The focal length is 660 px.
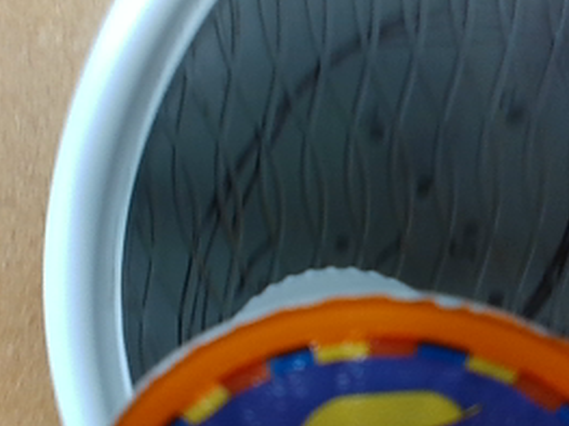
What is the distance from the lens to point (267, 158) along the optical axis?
0.500ft

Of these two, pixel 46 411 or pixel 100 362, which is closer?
pixel 100 362

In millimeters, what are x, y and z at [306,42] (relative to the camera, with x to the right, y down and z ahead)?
(5, -37, 145)

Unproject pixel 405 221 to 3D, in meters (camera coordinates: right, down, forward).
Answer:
(0.028, 0.002, 0.154)

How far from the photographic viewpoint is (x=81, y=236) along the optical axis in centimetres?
14.9

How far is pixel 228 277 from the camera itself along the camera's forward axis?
0.527 feet

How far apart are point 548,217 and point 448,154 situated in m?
0.027

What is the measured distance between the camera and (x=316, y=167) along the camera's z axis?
0.152 metres

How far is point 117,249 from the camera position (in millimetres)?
158

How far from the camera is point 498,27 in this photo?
0.142 metres

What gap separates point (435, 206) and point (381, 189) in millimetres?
13

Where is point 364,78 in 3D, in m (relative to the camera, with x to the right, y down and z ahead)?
(0.018, -0.030, 0.146)

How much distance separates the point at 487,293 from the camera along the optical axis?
0.157 metres

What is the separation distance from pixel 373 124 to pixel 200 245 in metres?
0.050

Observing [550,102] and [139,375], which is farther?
[139,375]

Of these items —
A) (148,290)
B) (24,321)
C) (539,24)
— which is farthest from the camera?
(24,321)

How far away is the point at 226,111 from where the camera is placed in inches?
5.92

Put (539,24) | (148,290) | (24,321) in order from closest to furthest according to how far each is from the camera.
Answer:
(539,24) → (148,290) → (24,321)

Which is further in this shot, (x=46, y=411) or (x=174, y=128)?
(x=46, y=411)

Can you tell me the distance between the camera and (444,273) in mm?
157

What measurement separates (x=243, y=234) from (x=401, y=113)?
4.6 centimetres

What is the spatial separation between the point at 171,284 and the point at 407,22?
0.081 m

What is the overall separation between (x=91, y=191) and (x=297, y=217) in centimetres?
4.7
